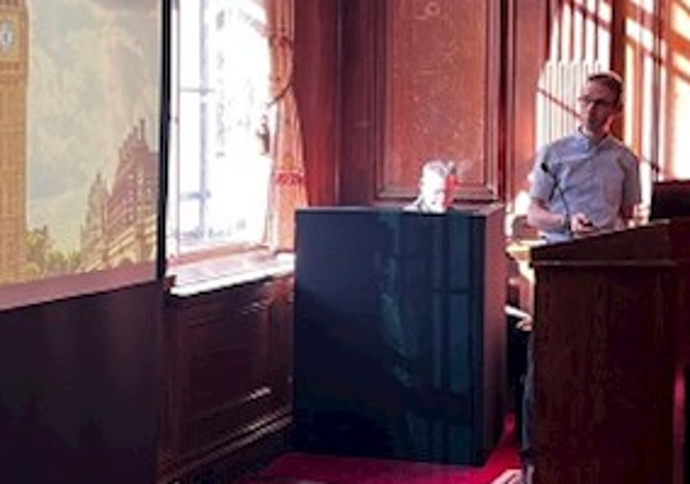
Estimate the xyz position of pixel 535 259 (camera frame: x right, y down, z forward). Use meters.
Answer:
(0.60, 0.05, 4.89)

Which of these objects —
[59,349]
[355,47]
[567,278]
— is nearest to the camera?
[59,349]

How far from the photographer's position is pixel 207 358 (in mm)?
5642

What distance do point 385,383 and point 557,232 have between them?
922mm

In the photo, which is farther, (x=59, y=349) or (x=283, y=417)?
(x=283, y=417)

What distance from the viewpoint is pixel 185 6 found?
6172mm

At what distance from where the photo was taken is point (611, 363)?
15.6 feet

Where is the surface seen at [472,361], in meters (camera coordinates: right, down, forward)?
(0.49, 0.46, 6.01)

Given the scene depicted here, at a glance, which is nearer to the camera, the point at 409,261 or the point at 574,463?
the point at 574,463

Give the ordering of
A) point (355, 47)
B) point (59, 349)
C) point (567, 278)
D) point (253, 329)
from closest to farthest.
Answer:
point (59, 349), point (567, 278), point (253, 329), point (355, 47)

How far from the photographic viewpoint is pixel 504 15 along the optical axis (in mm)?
7262

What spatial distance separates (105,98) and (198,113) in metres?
2.03

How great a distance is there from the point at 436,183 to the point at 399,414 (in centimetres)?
114

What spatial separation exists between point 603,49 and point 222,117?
1.84 m

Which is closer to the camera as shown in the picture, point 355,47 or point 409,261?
point 409,261

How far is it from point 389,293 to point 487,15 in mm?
1813

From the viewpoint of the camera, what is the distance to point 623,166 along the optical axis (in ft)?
20.7

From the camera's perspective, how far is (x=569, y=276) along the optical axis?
15.9 feet

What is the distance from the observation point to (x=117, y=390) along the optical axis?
441 cm

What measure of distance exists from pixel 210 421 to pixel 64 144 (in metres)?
1.80

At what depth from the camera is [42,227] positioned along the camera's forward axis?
13.1 feet

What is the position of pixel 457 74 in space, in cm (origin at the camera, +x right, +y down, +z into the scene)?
(54, -80, 735)

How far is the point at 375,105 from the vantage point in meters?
7.45
